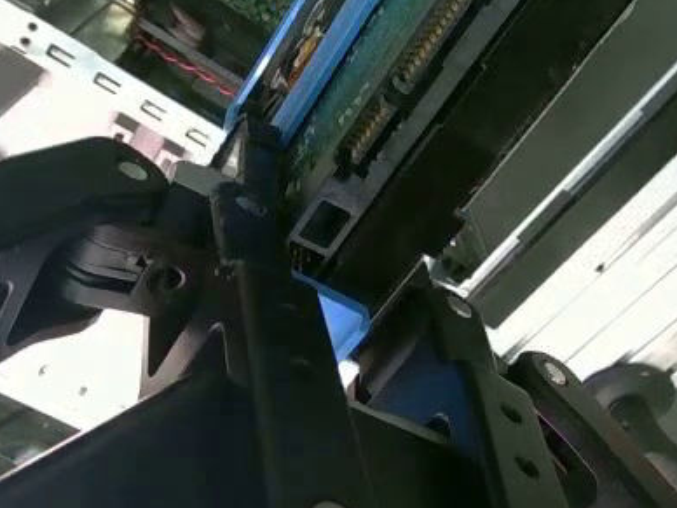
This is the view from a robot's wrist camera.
Question: Checking: how far is the surface at (20, 227) from my camera right now? In inches, please. No need to be exact. Format: JSON
Answer: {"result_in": 3}

Question: What depth would a depth sensor at the camera report for the disk @ (451, 9)? In inches, please. No need to be exact. Format: JSON
Answer: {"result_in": 4}

Question: What's the range from the camera to the surface at (627, 505)? In inches, please. No need to be exact. Format: JSON
Answer: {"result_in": 4}

Question: Tell me the distance from the viewpoint to the surface at (84, 61). In inches, please. No need to be exact. Format: JSON
Answer: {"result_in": 11}

Question: Could you estimate how far the surface at (602, 123) is from the camera? In inches, please. No need to be exact. Format: JSON
Answer: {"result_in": 12}

Question: Please tell me whether the surface at (271, 383) or the surface at (660, 250) is farther from the camera. Format: JSON
Answer: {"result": "surface at (660, 250)"}

Question: Estimate depth: the surface at (505, 416). In inches, please. No need to be exact. Format: JSON
Answer: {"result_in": 4}

Question: How far off is the surface at (20, 227) from the disk @ (451, 9)? In inches, please. No need to be exact. Format: JSON
Answer: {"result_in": 3}

